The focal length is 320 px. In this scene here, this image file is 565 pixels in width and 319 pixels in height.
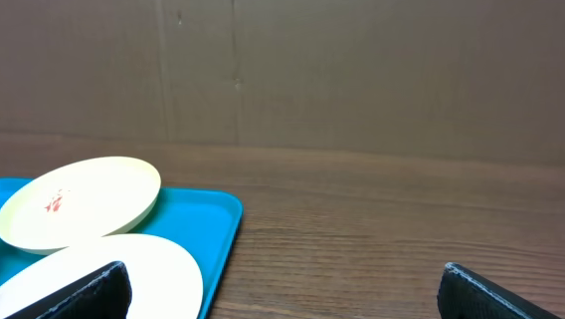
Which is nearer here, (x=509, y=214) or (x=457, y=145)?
(x=509, y=214)

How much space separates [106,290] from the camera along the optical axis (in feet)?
0.273

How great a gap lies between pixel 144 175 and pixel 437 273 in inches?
15.54

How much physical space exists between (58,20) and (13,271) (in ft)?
1.580

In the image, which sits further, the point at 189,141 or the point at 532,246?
the point at 189,141

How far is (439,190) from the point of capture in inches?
19.42

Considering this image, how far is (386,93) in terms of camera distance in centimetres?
57.3

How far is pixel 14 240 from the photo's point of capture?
13.62 inches

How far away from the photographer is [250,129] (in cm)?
63.5

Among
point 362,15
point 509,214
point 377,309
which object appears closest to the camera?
point 377,309

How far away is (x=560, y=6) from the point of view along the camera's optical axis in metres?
0.485

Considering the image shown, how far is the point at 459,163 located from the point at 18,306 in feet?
2.087

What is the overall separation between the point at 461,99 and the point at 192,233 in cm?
49.3

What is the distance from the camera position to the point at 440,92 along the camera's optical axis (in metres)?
0.559

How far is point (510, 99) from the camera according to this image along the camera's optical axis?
0.547m

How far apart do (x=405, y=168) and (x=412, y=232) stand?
18.3 centimetres

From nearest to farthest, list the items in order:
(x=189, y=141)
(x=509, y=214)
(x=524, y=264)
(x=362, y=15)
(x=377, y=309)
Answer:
(x=377, y=309)
(x=524, y=264)
(x=509, y=214)
(x=362, y=15)
(x=189, y=141)

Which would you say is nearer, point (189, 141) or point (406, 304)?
point (406, 304)

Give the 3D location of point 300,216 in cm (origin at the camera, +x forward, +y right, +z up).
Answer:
(43.3, 2.5, -7.7)

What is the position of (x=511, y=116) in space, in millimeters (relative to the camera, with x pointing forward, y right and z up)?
(558, 401, 76)

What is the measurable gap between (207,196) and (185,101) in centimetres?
26.0

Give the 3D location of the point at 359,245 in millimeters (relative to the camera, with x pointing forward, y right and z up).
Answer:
(379, 91, -101)

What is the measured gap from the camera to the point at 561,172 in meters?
0.546
